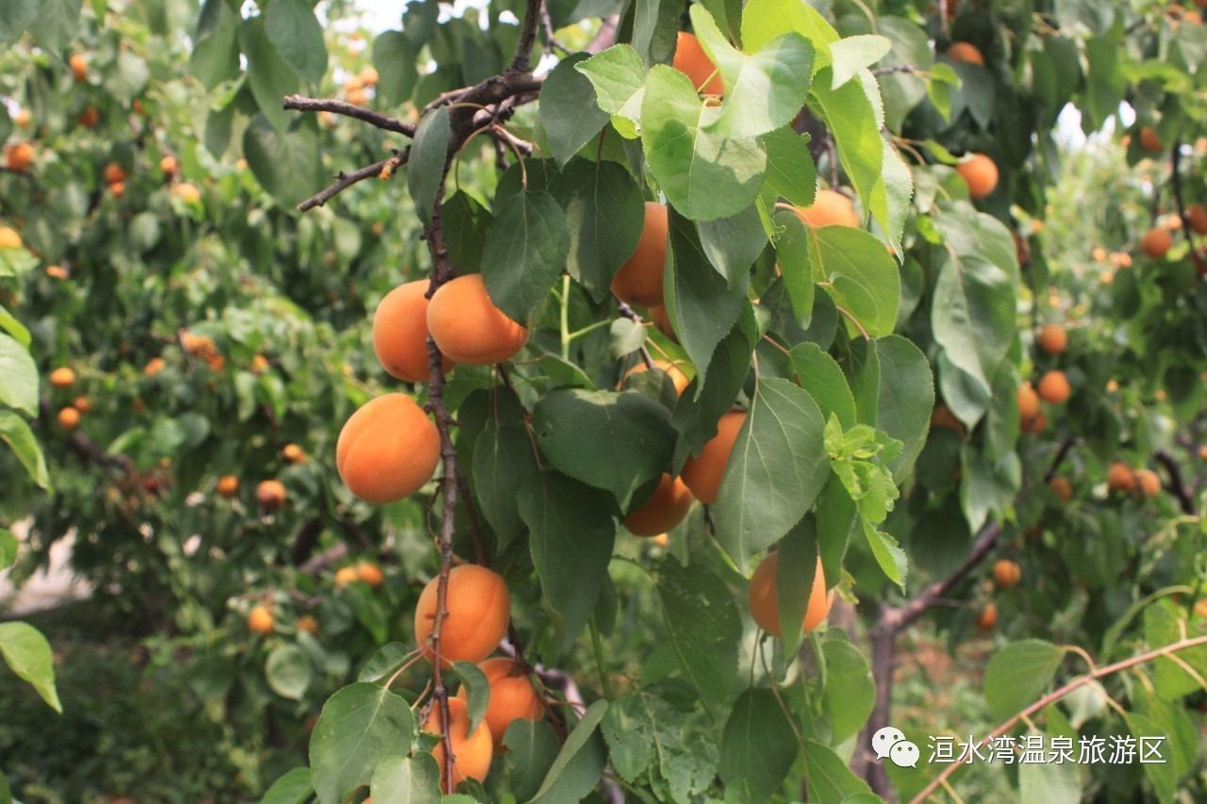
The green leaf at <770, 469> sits 63.1 centimetres from the camera.
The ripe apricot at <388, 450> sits 70.8 centimetres from the camera.
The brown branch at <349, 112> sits 71.0 centimetres from the camera.
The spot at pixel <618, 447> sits 68.5 centimetres from the camera.
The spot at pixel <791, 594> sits 66.3 centimetres from the camera.
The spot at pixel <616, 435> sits 68.7 centimetres from the camera.
